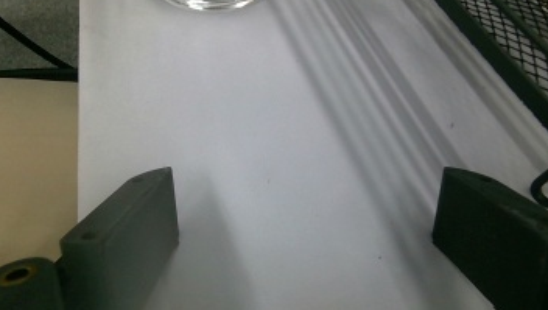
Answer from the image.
- Is the surface at (190,254) or is the surface at (84,21) the farther one from the camera?
= surface at (84,21)
- Less than 30 centimetres from the camera: is that where the surface at (56,159) is?
= Yes
- depth check: the surface at (500,268) vs the surface at (108,38), which is farther
= surface at (108,38)
- How do the surface at (24,192) and the surface at (539,296) compare, which is closer to the camera?
= surface at (539,296)
